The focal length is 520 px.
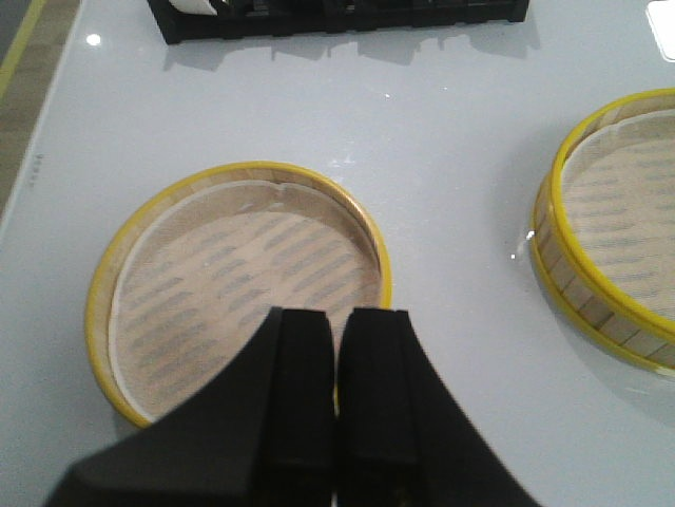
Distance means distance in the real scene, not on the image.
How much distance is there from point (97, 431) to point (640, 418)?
39.6 centimetres

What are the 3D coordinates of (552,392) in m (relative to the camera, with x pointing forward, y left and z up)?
(0.377, -0.155, -0.117)

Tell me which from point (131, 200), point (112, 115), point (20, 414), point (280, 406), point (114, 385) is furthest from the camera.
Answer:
point (112, 115)

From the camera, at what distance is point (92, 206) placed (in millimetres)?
494

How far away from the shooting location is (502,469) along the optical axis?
7.1 cm

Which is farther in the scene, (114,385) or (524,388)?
(524,388)

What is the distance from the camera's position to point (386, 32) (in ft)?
1.883

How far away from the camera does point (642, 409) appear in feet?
1.202

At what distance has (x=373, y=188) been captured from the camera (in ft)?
1.572

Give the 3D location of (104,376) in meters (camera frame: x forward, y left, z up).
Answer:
(0.351, 0.157, -0.099)

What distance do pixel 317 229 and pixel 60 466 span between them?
261mm

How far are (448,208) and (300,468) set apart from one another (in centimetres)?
40.5

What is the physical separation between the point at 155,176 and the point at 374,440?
0.475 metres

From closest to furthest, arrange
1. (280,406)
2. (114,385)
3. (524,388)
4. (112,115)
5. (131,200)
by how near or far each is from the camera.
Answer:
(280,406), (114,385), (524,388), (131,200), (112,115)

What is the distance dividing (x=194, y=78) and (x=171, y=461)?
550mm

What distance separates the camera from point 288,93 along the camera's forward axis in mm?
543

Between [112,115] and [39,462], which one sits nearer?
[39,462]

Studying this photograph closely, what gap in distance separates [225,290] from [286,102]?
218 millimetres

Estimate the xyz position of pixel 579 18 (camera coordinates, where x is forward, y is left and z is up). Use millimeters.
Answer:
(558, -258, 226)

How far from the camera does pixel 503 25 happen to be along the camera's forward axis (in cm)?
56.3

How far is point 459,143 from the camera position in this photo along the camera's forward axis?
49.3cm

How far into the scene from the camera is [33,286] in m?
0.458

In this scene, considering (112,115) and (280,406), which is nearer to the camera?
(280,406)
